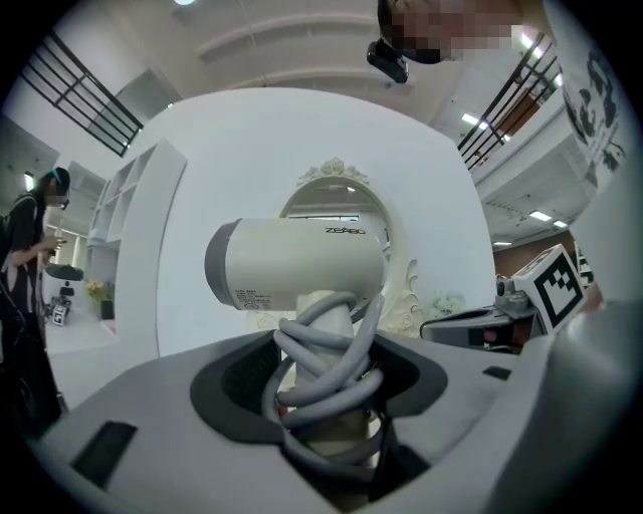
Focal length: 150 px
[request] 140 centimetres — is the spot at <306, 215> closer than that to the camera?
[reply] yes
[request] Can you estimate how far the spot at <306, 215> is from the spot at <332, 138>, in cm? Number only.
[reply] 46.0
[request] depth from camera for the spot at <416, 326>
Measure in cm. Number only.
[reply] 46.9
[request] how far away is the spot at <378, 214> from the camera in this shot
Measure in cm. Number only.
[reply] 60.5
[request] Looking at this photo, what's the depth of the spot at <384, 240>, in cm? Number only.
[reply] 58.7
